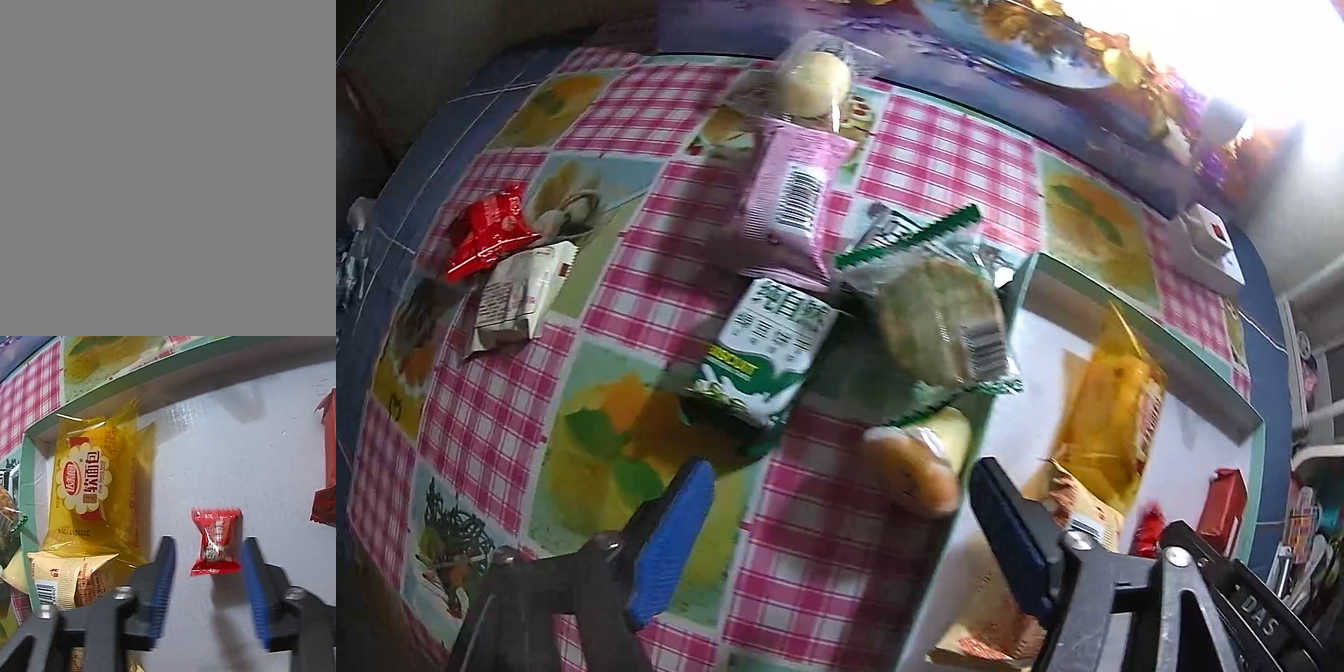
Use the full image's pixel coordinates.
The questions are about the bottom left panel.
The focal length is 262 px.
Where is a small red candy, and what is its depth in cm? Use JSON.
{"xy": [216, 542], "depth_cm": 13.8}
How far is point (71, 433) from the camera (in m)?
0.153
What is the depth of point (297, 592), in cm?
7.7
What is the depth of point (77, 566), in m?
0.131
